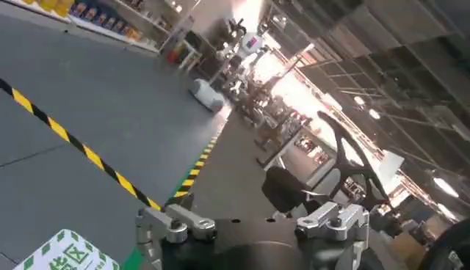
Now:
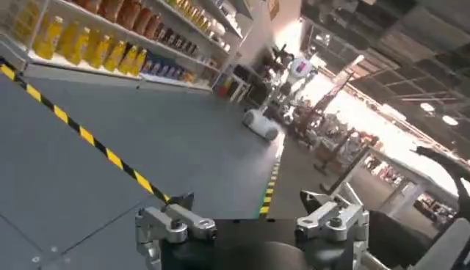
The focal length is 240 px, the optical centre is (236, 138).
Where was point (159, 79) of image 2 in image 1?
[94, 27]
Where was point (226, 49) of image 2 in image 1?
[177, 10]
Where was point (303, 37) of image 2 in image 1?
[262, 16]
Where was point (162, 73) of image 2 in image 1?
[99, 21]
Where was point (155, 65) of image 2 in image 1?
[90, 10]
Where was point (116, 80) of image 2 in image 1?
[34, 16]
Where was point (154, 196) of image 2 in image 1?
[71, 145]
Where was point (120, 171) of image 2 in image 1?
[29, 114]
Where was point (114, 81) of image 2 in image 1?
[31, 16]
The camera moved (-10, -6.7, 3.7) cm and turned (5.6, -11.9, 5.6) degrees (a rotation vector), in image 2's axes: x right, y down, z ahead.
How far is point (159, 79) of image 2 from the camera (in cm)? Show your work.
In image 1: (94, 27)
Lens distortion: small
Without the rotation = (94, 27) rotated by (-5.6, 11.9, -5.6) degrees = (151, 73)
Parallax in x = 151 - 159 = -8 px, too small to triangulate
Depth by eye ≈ 236.6 cm
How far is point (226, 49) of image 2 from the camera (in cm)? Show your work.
In image 1: (177, 10)
Lens distortion: small
Without the rotation = (177, 10) rotated by (-5.6, 11.9, -5.6) degrees = (219, 46)
Parallax in x = 219 - 226 = -7 px, too small to triangulate
Depth by eye ≈ 356.5 cm
